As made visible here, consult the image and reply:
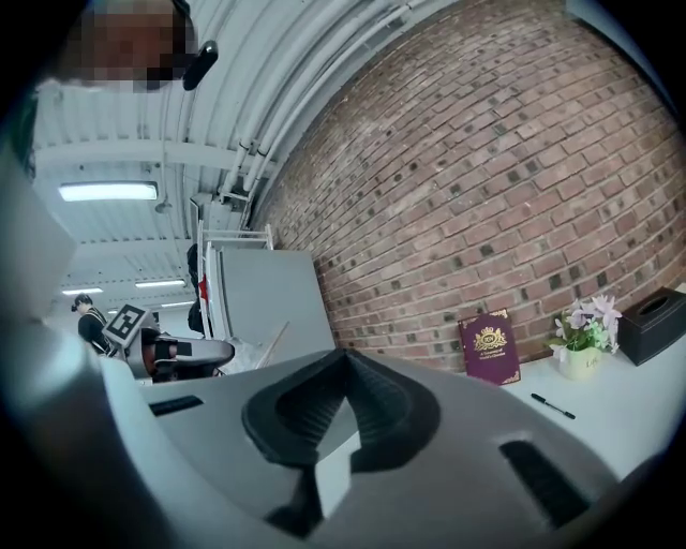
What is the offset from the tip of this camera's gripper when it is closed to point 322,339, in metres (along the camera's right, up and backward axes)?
(-0.118, -0.320, -0.702)

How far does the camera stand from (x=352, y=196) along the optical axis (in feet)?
2.658

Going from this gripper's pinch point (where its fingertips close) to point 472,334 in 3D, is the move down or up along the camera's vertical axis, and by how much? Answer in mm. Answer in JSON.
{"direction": "down", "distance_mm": 151}

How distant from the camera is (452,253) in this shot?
507mm

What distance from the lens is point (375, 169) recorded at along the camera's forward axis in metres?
0.700

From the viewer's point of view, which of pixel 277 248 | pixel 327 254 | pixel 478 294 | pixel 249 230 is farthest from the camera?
pixel 249 230

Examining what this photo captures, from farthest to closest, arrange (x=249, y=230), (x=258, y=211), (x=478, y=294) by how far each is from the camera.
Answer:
1. (x=249, y=230)
2. (x=258, y=211)
3. (x=478, y=294)

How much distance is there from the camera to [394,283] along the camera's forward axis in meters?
0.670

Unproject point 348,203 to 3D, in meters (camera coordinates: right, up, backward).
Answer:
(0.016, 0.348, -0.828)

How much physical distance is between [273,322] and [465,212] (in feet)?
2.858

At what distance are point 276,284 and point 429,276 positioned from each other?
67.3 centimetres

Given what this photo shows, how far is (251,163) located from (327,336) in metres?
1.722

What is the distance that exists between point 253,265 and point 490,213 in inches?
37.64

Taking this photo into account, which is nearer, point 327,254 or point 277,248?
point 327,254

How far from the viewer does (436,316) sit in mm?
552

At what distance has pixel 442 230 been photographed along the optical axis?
1.731ft

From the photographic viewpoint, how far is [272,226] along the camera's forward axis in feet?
5.098

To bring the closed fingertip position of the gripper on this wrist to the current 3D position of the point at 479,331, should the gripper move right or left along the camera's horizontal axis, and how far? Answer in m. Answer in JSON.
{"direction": "right", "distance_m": 0.416}

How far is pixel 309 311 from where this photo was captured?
819 mm

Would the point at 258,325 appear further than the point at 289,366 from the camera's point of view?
Yes

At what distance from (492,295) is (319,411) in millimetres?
600

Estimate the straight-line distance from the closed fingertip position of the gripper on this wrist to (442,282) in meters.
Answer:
0.559

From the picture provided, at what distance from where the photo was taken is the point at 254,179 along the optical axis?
1.371 m

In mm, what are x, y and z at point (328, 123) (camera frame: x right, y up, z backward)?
(-123, 1023, -918)

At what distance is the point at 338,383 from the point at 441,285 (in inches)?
22.44

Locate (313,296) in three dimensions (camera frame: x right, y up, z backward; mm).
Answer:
(-178, -153, -874)
